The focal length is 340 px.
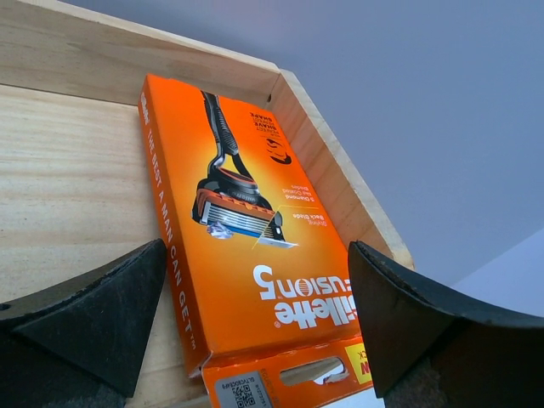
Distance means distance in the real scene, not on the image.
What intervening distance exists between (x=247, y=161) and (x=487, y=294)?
876mm

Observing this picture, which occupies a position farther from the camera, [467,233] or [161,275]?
[467,233]

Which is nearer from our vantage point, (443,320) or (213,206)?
(443,320)

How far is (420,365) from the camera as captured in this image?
0.269ft

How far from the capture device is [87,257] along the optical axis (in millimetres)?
154

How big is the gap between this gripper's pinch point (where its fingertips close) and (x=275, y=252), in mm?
12

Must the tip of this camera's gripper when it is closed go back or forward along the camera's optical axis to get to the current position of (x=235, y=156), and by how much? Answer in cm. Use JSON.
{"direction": "forward", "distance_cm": 4.4}

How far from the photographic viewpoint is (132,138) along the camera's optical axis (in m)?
0.21

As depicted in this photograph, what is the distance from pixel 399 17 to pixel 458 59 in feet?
0.30

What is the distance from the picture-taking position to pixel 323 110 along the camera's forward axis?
1.084 feet

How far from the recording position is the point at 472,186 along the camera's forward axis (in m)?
0.52

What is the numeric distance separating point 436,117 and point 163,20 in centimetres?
30.5

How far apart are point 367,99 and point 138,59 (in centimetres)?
21.9

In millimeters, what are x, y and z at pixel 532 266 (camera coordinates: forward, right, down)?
(749, 595, 133)

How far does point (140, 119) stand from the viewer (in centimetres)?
20.8

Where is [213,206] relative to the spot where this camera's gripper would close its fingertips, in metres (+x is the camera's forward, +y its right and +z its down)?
(0.009, -0.022, -0.018)

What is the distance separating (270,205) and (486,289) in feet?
2.86

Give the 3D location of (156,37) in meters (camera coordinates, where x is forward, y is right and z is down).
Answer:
(0.208, -0.071, -0.106)

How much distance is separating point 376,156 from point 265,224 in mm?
278

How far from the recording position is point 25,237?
147mm

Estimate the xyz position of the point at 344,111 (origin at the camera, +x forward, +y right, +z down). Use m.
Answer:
(0.338, 0.075, -0.097)

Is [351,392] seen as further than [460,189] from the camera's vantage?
No

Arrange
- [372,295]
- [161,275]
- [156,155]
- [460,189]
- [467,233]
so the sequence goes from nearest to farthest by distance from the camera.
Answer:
[372,295] < [161,275] < [156,155] < [460,189] < [467,233]

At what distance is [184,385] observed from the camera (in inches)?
5.44

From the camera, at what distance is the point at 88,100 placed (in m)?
0.22

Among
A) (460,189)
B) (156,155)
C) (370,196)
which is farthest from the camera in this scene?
(460,189)

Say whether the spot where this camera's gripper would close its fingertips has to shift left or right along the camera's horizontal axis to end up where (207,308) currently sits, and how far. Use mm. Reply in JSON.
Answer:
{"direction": "left", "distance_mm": 18}
